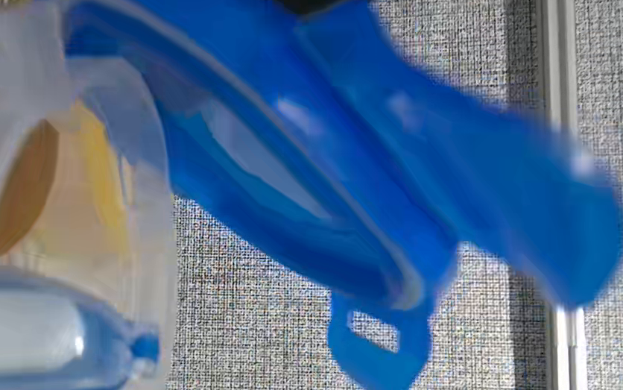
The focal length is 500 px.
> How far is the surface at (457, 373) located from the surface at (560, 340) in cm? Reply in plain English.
Looks like 11.6cm.
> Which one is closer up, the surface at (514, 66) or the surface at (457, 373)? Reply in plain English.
The surface at (457, 373) is closer to the camera.
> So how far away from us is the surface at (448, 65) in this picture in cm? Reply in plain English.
The depth is 71.7cm.
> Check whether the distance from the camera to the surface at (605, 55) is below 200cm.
Yes.
